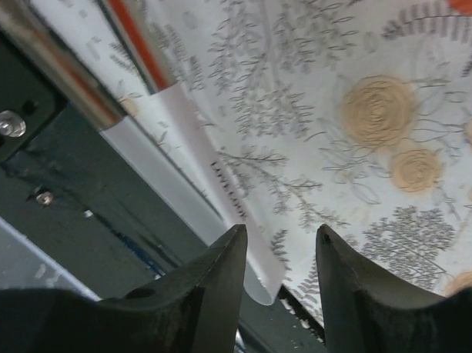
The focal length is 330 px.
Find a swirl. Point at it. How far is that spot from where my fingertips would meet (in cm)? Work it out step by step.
Where the fingertips would meet: at (280, 229), depth ≈ 14.9 cm
Swirl: at (377, 104), depth ≈ 17.5 cm
Ahead = object depth - fingertip depth = 17.5 - 14.9 = 2.6 cm
Right of the fingertips ≈ 5.1 cm
Down from the fingertips ≈ -6.3 cm
Distance = √(ahead² + right² + down²) = √(2.6² + 5.1² + (-6.3)²) = 8.5 cm
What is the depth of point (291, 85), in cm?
17.5
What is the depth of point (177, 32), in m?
0.167
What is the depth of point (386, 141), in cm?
18.4
